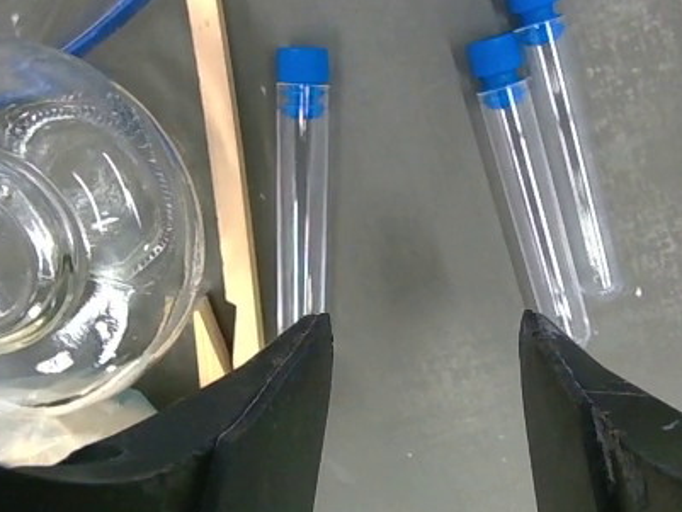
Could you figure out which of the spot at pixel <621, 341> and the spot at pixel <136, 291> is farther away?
spot at pixel <621, 341>

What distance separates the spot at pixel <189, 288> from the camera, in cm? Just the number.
15.7

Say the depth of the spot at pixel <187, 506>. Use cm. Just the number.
6.7

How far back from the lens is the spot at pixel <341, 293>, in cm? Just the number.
18.8

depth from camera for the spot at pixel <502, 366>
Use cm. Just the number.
19.0

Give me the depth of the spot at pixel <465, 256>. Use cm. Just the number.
18.3

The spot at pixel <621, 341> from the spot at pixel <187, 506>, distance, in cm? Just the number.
15.3

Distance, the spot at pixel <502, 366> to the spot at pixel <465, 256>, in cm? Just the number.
3.5

